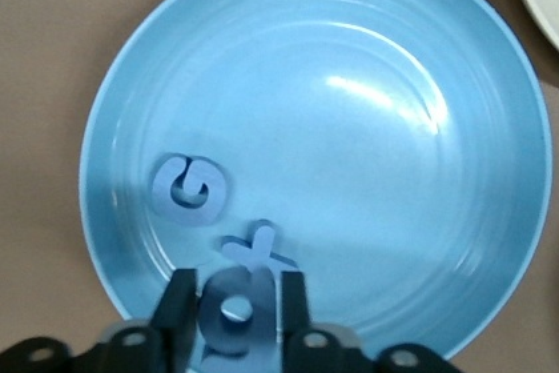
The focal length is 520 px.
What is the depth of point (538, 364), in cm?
26.8
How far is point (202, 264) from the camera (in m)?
0.232
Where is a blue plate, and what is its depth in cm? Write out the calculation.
Position in the image: (324, 111)
Edge pixels: (83, 220), (545, 105)
Apparent size = √((545 - 83)² + (220 - 105)²) = 476 px
True size ≈ 19.7 cm
Depth = focal length × true size / apparent size = 520 × 19.7 / 476 = 21.5 cm
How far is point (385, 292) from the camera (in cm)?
24.6
